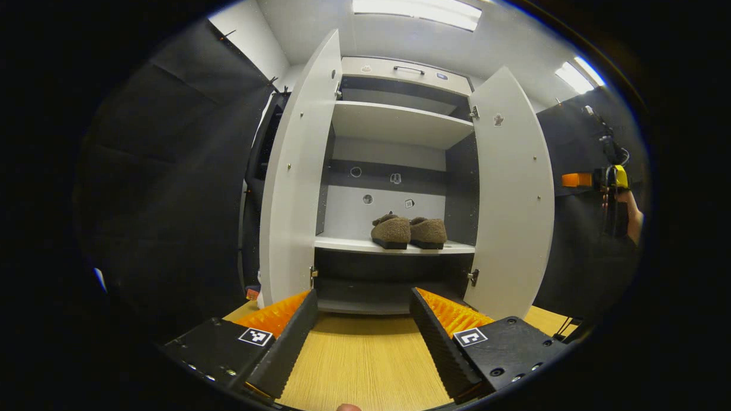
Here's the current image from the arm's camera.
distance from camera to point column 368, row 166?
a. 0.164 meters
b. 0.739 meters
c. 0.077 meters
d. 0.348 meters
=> b.
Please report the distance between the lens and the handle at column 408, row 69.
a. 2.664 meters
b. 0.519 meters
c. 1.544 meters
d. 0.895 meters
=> b.
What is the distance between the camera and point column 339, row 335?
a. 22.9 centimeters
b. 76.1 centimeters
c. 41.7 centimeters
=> c.
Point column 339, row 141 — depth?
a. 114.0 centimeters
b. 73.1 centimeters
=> b.
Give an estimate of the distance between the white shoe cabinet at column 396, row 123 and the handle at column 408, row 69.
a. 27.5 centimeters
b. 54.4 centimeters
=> a.
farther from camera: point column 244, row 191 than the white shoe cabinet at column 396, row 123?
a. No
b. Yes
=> b.
